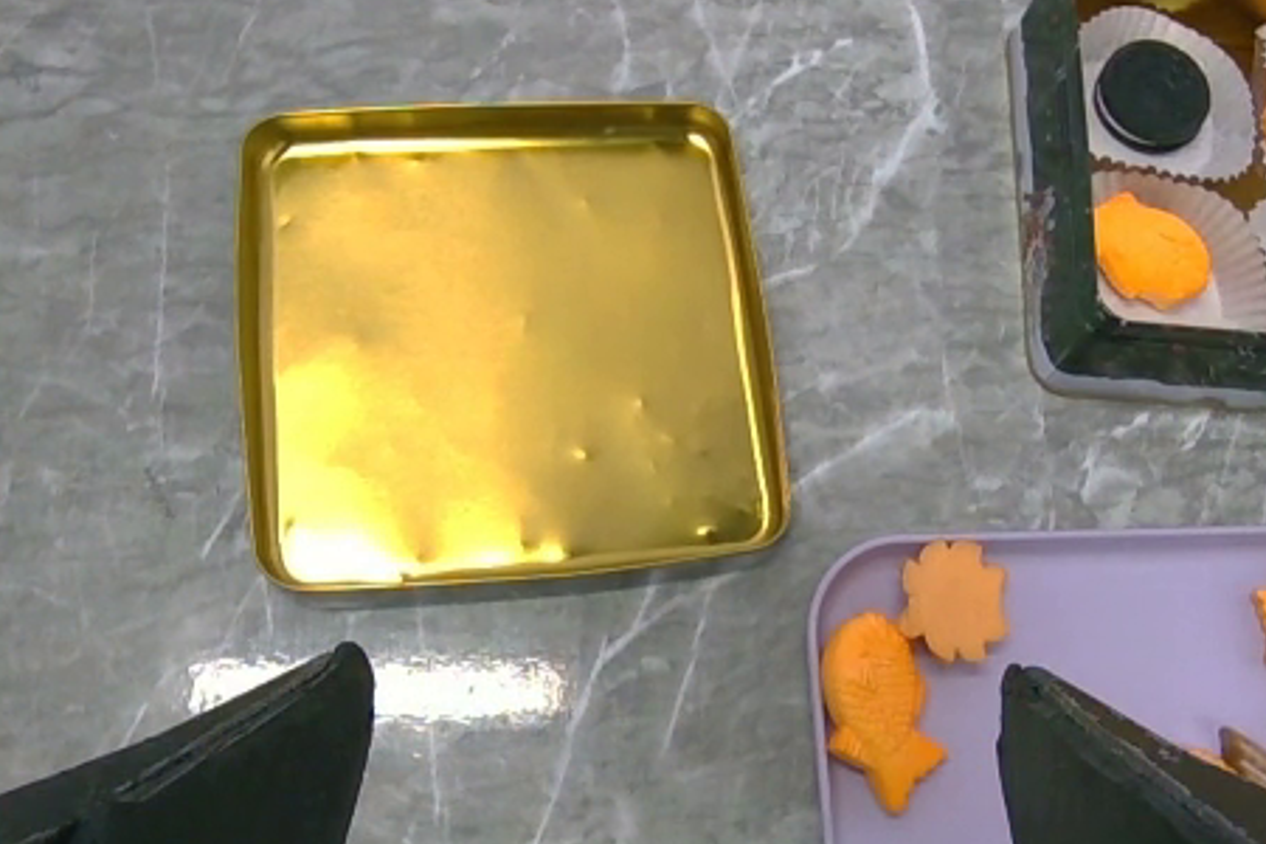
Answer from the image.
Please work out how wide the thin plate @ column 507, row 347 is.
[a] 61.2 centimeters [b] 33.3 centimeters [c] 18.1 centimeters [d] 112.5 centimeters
c
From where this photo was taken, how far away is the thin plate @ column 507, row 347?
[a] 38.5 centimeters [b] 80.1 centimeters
a
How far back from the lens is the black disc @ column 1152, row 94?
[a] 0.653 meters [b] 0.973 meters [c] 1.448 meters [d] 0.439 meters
d
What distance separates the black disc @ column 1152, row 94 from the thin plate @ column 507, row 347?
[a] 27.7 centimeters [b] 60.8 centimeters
a
